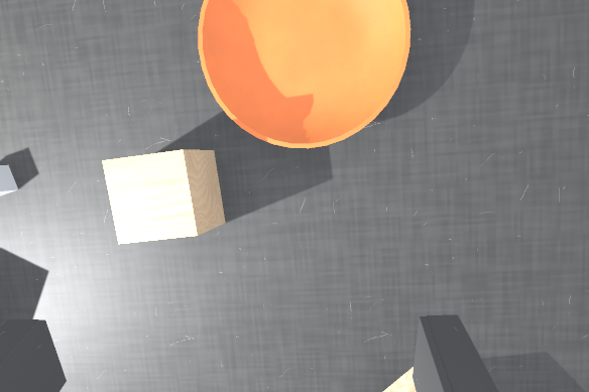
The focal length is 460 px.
Check: the bowl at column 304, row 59 lies to the left of the end effector?
Answer:
no
Check: the cube at column 164, row 194 lies to the left of the end effector?
Answer:
yes
Where along the depth axis is the cube at column 164, row 194, counting from the camera? Use a full sentence.
Answer:
In this image, the depth of the cube at column 164, row 194 is roughly 286 millimeters.
